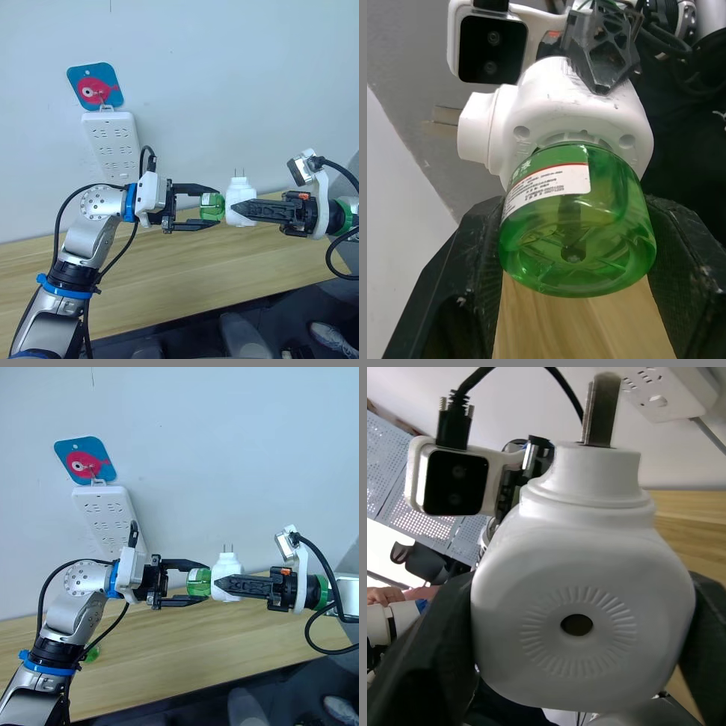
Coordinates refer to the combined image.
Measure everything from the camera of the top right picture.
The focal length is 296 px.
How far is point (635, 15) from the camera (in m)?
0.134
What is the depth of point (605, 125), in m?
0.093
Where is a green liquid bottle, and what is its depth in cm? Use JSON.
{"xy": [577, 223], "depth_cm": 6.9}
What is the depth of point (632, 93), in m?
0.103
